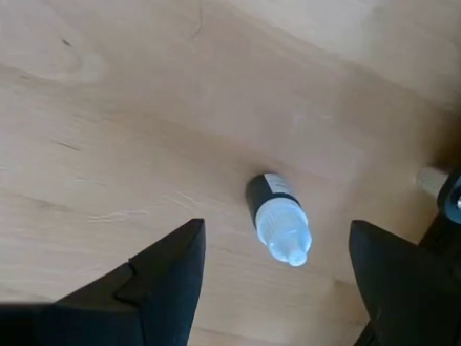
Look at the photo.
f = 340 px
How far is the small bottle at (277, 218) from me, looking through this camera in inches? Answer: 4.5
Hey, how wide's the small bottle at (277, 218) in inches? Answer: 0.7
